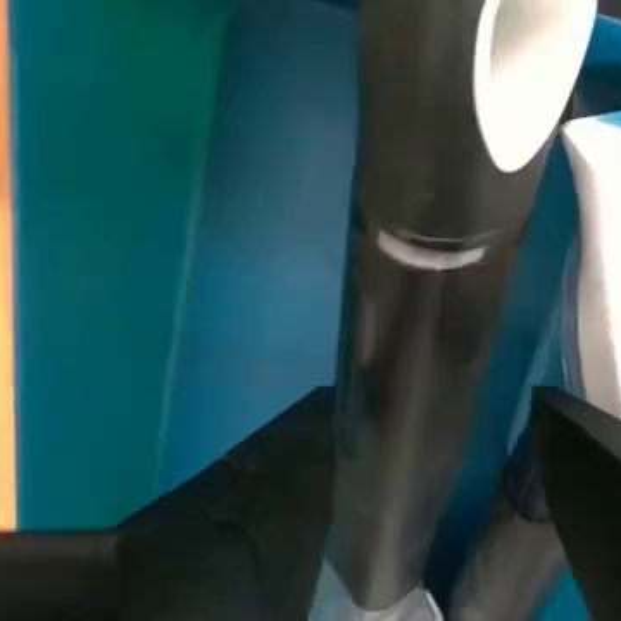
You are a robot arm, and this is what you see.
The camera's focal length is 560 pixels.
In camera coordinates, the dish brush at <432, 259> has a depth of 3.3 inches.
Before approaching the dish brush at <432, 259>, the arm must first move 0.1 inches left and 1.3 inches up.
